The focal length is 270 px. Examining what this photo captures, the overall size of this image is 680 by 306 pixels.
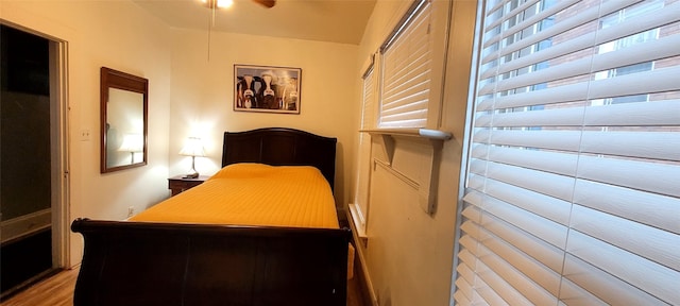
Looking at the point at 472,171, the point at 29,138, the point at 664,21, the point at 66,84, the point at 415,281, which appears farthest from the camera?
the point at 29,138

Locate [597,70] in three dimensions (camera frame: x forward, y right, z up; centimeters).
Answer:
(41, 39, 12)

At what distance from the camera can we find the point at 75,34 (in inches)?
83.7

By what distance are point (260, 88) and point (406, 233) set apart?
9.47 feet

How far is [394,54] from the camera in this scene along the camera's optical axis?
1.69 m

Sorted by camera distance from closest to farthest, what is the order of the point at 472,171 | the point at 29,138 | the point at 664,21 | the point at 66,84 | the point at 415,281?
the point at 664,21, the point at 472,171, the point at 415,281, the point at 66,84, the point at 29,138

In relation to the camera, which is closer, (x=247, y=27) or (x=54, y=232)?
(x=54, y=232)

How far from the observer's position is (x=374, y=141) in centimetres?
212

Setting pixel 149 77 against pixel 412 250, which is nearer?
pixel 412 250

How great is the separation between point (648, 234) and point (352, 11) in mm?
2714

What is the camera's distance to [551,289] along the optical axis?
1.49ft

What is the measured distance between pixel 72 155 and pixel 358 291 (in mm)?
2548

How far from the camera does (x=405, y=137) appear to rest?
1292mm

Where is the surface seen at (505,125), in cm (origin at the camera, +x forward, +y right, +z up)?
(60, 37, 6)

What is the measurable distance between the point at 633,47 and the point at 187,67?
395 cm

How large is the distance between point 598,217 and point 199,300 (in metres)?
1.46

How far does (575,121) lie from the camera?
17.4 inches

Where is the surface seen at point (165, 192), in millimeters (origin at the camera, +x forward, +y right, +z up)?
(3383, -2190, -499)

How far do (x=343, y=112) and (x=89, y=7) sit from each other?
262cm

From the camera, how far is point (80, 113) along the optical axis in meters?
2.21

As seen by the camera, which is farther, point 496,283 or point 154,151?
point 154,151

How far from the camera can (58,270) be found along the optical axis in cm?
216

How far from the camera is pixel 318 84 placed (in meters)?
3.57
